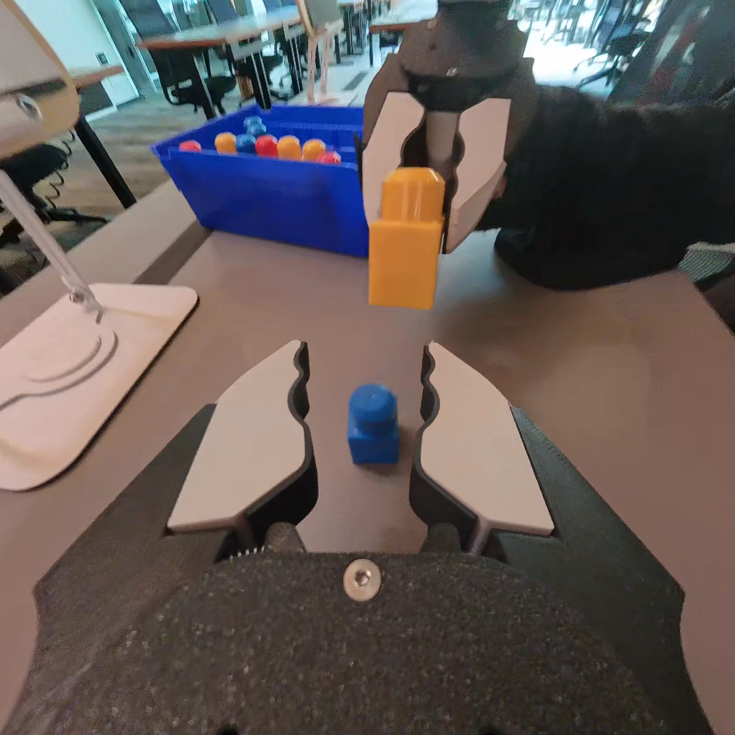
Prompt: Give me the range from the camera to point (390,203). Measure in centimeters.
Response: Point (390,203) sits about 13.6 cm away.

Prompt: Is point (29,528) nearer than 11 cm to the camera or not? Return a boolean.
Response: false

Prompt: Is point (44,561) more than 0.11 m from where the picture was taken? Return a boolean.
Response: true

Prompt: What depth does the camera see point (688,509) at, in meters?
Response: Close to 0.182 m.

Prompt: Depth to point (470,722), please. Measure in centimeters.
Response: Around 3.7 cm.

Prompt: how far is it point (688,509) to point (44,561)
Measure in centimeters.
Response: Close to 38.6 cm.

